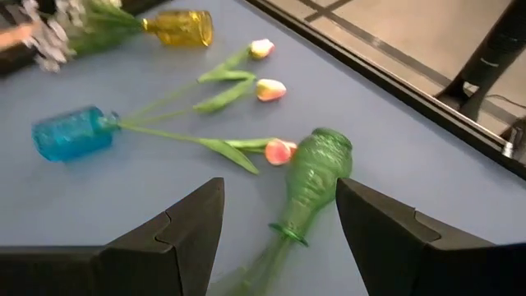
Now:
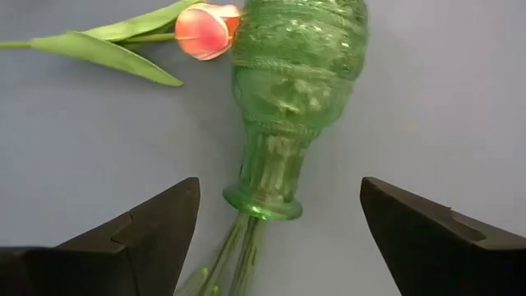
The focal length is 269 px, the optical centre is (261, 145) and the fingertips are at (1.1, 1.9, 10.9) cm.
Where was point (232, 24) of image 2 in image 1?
[292, 150]
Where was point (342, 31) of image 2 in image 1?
[339, 159]
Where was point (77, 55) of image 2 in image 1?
[216, 149]
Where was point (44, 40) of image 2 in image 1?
[204, 140]
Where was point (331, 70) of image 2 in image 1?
[332, 173]
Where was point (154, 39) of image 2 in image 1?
[252, 151]
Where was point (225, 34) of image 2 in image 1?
[288, 154]
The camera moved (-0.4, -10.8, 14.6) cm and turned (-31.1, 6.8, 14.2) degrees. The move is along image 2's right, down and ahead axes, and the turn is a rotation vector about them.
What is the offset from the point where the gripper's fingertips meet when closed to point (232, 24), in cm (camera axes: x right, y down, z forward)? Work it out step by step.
In image 1: (292, 150)
Lens distortion: small
Corrected for the turn = (292, 150) rotated by (31.1, -6.8, -14.2) degrees = (242, -14)
Disparity in y = -14 - 24 = -38 px
Pixels from centre = -14 - 145 = -159 px
Depth = (focal length · move down - pixels from centre · move ahead) / disparity = (269 · (-10.8) - (-159) · 14.6) / (-38) = (-2905.2 - (-2321.4)) / (-38) = -583.8 / (-38) = 15.4 cm
Right of the camera = (x - centre x) · depth / focal length = (232 - 261) · 15.4 / 269 = -1.7 cm
Down from the camera = (y - centre y) · depth / focal length = (24 - 145) · 15.4 / 269 = -6.9 cm
Offset = (right, down, depth) - fingertips = (-1.7, -6.9, 15.4) - (1.1, 1.9, 10.9) = (-2.8, -8.8, 4.5) cm
Is that point where the fingertips would close? no
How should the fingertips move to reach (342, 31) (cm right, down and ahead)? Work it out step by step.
In image 1: (339, 159)
Lens distortion: small
Corrected for the turn = (339, 159) rotated by (31.1, -6.8, -14.2) degrees = (295, -15)
Disparity in x = 295 - 342 = -47 px
Pixels from centre = 295 - 261 = 34 px
Depth = (focal length · move right - pixels from centre · move ahead) / disparity = (269 · (-0.4) - 34 · 14.6) / (-47) = (-107.6 - 496.4) / (-47) = -604 / (-47) = 12.9 cm
Right of the camera = (x - centre x) · depth / focal length = (342 - 261) · 12.9 / 269 = 3.9 cm
Down from the camera = (y - centre y) · depth / focal length = (31 - 145) · 12.9 / 269 = -5.5 cm
Offset = (right, down, depth) - fingertips = (3.9, -5.5, 12.9) - (1.1, 1.9, 10.9) = (2.8, -7.4, 2.0) cm
Is that point where the fingertips would close? no
